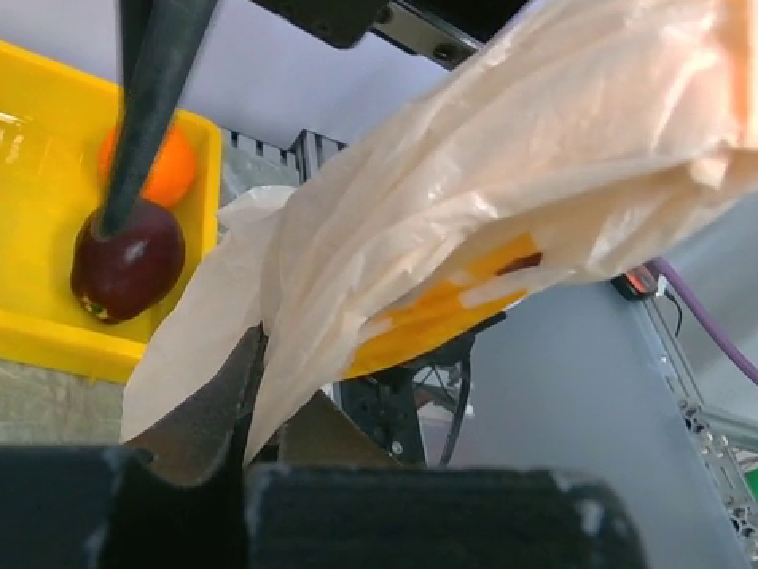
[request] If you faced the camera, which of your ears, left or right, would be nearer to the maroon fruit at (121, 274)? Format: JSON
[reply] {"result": "right"}
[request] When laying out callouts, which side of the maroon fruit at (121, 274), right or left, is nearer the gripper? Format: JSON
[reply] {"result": "right"}
